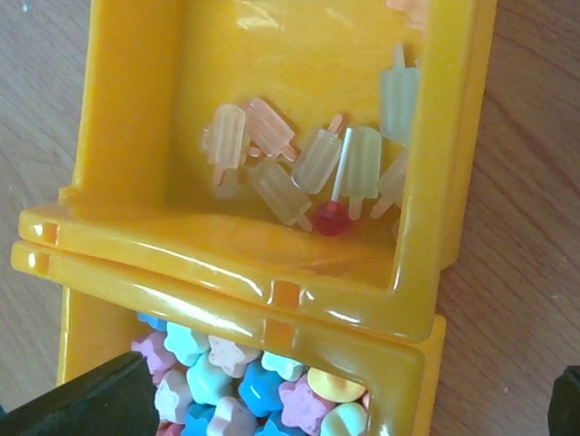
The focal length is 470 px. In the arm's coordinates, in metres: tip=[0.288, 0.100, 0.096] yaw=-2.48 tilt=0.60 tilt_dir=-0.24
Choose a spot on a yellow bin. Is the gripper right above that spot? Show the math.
Yellow bin: pixel (204, 24)
Where the gripper would land: (369, 375)
Error right in the image ≈ -0.113 m
Error up in the image ≈ 0.126 m
Image right, in the arm's axes = (cos(yaw), sin(yaw)) = (cos(-2.48), sin(-2.48)) = (-0.789, -0.614)
Image up, in the arm's axes = (-sin(yaw), cos(yaw)) = (0.614, -0.789)
Move = error right × image right + error up × image up = -0.113 × (-0.789, -0.614) + 0.126 × (0.614, -0.789) = (0.167, -0.030) m
Goal = tip + move = (0.288, 0.100) + (0.167, -0.030) = (0.455, 0.070) m
Length of the move = √(0.167² + (-0.030)²) = 0.170 m
Lined up (within 0.02 m)? 0.170 ≥ 0.02, so no
